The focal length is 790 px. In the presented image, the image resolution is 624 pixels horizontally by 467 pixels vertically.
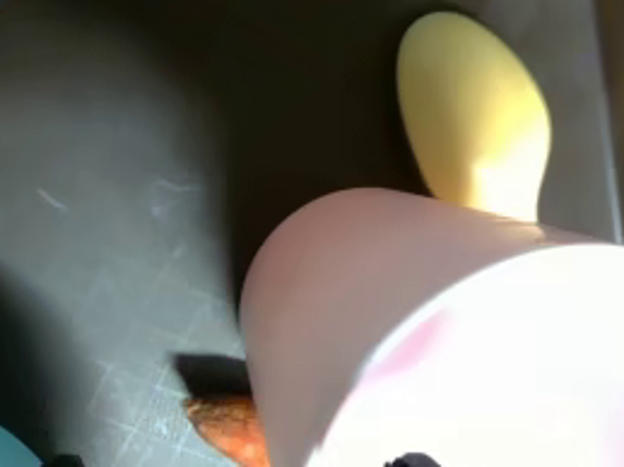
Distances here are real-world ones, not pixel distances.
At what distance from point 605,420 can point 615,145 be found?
83 millimetres

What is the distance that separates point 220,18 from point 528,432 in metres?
0.11

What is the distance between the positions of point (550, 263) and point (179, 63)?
95mm

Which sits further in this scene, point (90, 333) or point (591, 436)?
point (90, 333)

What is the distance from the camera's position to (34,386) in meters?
0.18

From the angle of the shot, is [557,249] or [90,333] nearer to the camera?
[557,249]

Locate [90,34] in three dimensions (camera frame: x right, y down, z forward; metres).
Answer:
(-0.047, -0.042, 0.161)

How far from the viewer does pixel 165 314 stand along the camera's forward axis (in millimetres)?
182

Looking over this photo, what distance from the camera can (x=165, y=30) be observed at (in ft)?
0.54

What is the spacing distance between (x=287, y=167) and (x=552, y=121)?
0.07 metres

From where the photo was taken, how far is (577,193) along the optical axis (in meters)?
0.21

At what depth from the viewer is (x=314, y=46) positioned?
17.7cm

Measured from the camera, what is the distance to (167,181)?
0.17 metres

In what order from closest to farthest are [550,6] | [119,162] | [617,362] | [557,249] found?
[557,249] < [617,362] < [119,162] < [550,6]

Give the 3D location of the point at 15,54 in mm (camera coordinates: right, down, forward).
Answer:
(-62, -38, 157)

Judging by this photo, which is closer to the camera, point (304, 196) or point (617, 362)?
point (617, 362)

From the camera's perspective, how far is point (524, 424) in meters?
0.16

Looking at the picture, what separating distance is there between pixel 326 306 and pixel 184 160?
0.06 m

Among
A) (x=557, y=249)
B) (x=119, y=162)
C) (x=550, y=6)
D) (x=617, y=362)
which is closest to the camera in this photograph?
(x=557, y=249)

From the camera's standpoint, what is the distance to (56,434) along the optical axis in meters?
0.18

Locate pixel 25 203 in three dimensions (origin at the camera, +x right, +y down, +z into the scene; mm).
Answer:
(-63, -7, 166)

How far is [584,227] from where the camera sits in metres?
0.21

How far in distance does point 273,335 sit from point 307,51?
0.07 meters
